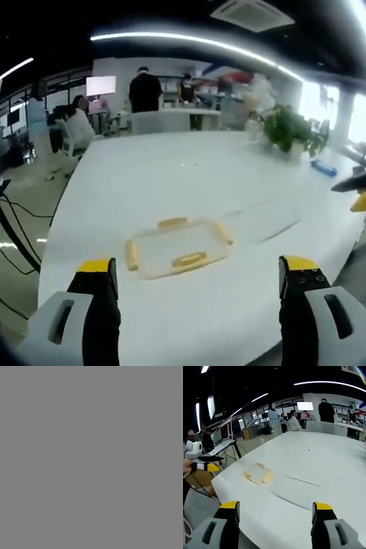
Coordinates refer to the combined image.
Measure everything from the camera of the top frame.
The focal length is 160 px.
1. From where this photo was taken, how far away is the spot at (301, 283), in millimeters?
57
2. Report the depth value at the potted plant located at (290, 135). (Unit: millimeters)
679
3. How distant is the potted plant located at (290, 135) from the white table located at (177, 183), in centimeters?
64.2
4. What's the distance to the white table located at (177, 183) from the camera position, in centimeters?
50.6
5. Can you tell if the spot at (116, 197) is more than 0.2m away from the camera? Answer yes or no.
yes
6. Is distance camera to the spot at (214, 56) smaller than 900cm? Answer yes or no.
yes
